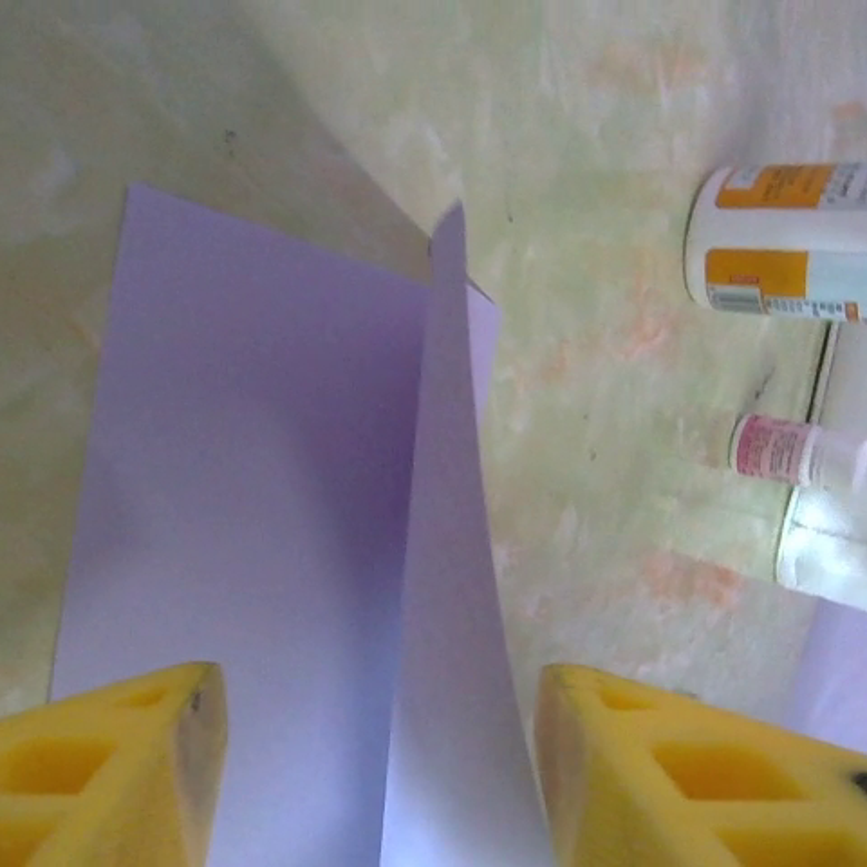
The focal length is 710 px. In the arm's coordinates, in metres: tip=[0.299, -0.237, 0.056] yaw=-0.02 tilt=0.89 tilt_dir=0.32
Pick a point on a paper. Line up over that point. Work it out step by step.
Paper: at (241, 531)
Going straight down, the gripper lands at: (197, 564)
Gap right in the image ≈ 0.009 m
Gap up in the image ≈ 0.003 m
Image right, in the arm's axes = (cos(yaw), sin(yaw)) = (cos(-0.02), sin(-0.02)) = (1.000, -0.020)
Image up, in the arm's axes = (-sin(yaw), cos(yaw)) = (0.020, 1.000)
Move = gap right × image right + gap up × image up = 0.009 × (1.000, -0.020) + 0.003 × (0.020, 1.000) = (0.009, 0.003) m
Goal = tip + move = (0.299, -0.237) + (0.009, 0.003) = (0.308, -0.234) m
Length of the move = √(0.009² + 0.003²) = 0.009 m
Lined up to begin with (within 0.02 m)? 0.009 < 0.02, so yes
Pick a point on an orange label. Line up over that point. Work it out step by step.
Orange label: at (775, 185)
Going straight down, the gripper lands at: (197, 564)
Gap right in the image ≈ 0.204 m
Gap up in the image ≈ 0.075 m
Image right, in the arm's axes = (cos(yaw), sin(yaw)) = (cos(-0.02), sin(-0.02)) = (1.000, -0.020)
Image up, in the arm's axes = (-sin(yaw), cos(yaw)) = (0.020, 1.000)
Move = gap right × image right + gap up × image up = 0.204 × (1.000, -0.020) + 0.075 × (0.020, 1.000) = (0.205, 0.071) m
Goal = tip + move = (0.299, -0.237) + (0.205, 0.071) = (0.504, -0.166) m
Length of the move = √(0.205² + 0.071²) = 0.217 m
Lined up to begin with (within 0.02 m)? 0.217 ≥ 0.02, so no
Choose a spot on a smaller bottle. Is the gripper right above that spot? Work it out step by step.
Smaller bottle: at (779, 450)
Going straight down, the gripper lands at: (197, 564)
Gap right in the image ≈ 0.285 m
Gap up in the image ≈ -0.032 m, ignoring height (the point only appears above the landing spot because of the viewpoint)
Image right, in the arm's axes = (cos(yaw), sin(yaw)) = (cos(-0.02), sin(-0.02)) = (1.000, -0.020)
Image up, in the arm's axes = (-sin(yaw), cos(yaw)) = (0.020, 1.000)
Move = gap right × image right + gap up × image up = 0.285 × (1.000, -0.020) + (-0.032) × (0.020, 1.000) = (0.284, -0.038) m
Goal = tip + move = (0.299, -0.237) + (0.284, -0.038) = (0.583, -0.275) m
Length of the move = √(0.284² + (-0.038)²) = 0.287 m
Lined up (within 0.02 m)? 0.287 ≥ 0.02, so no
